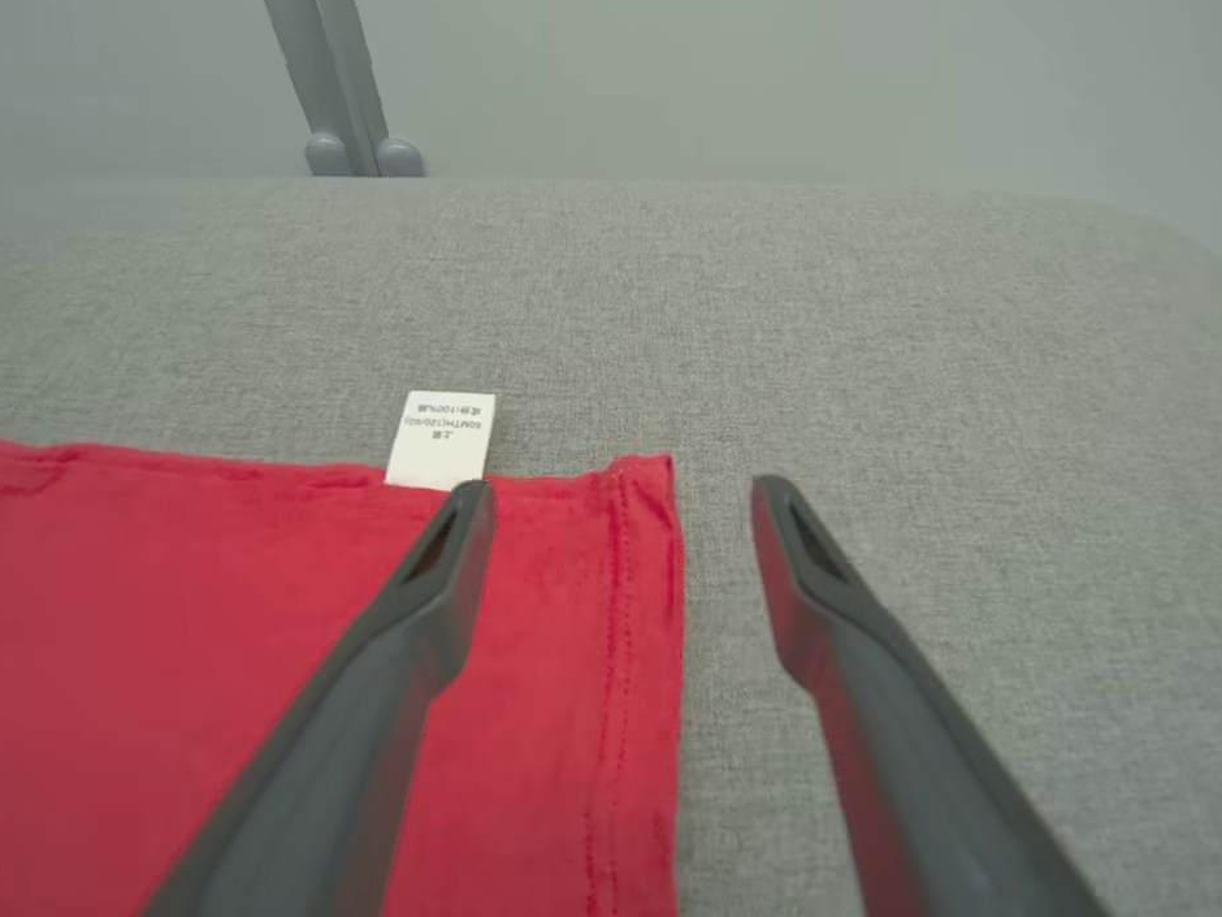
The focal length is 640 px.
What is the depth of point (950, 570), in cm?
17.8
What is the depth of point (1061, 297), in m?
0.26
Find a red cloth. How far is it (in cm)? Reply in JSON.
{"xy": [91, 658], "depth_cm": 15.3}
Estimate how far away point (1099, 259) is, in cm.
28.4
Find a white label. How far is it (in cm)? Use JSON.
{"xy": [442, 437], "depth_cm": 18.6}
